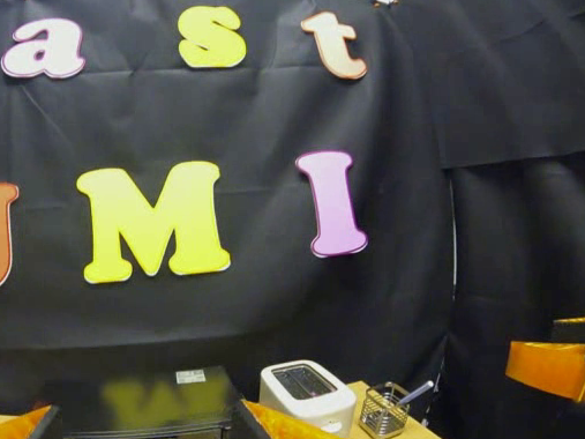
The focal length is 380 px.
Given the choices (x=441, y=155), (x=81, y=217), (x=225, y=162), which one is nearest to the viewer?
(x=81, y=217)

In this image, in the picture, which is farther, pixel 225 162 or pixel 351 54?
pixel 351 54

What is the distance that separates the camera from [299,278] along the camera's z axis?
0.90 m

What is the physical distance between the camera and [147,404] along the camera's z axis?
428 mm

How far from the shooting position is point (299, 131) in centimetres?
98.5

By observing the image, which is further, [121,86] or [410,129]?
[410,129]

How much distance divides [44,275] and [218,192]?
46.7cm

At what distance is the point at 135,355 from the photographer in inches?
28.10

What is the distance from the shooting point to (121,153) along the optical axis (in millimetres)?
789

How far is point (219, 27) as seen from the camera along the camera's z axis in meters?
0.98

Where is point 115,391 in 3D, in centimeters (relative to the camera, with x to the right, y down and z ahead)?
(-25.2, 30.2, 46.0)

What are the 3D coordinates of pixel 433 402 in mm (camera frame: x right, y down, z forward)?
(508, 602, 982)

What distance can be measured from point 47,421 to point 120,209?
74.5cm

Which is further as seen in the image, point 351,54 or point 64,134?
point 351,54

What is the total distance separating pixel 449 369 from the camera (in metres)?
0.94

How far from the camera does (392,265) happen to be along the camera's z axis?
3.272ft

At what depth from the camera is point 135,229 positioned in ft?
2.54

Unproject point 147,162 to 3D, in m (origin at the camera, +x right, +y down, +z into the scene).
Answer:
(-0.334, -0.159, 0.813)

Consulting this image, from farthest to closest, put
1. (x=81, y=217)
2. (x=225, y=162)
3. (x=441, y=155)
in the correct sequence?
(x=441, y=155) → (x=225, y=162) → (x=81, y=217)

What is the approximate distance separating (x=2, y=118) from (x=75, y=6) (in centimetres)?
48.0

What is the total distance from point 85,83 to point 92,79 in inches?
0.94

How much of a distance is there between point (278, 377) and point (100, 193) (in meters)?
0.59

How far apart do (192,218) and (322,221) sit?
1.074ft
